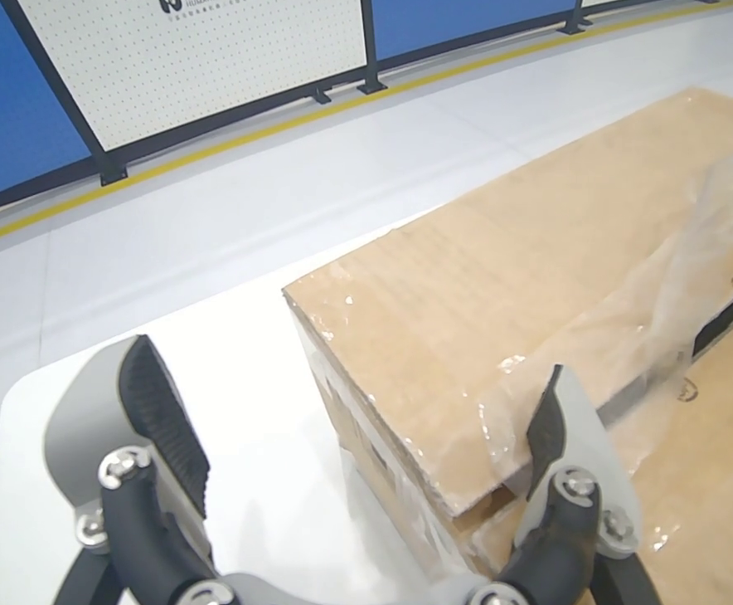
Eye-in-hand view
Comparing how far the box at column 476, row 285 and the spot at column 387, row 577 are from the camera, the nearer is the box at column 476, row 285.
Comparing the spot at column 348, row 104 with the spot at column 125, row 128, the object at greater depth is the spot at column 348, row 104.
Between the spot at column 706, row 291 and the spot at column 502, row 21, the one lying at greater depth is the spot at column 502, row 21.
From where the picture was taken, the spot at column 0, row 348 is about 1.28m away.
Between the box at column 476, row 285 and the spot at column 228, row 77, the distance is 2.27m.
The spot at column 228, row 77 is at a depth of 2.01m.
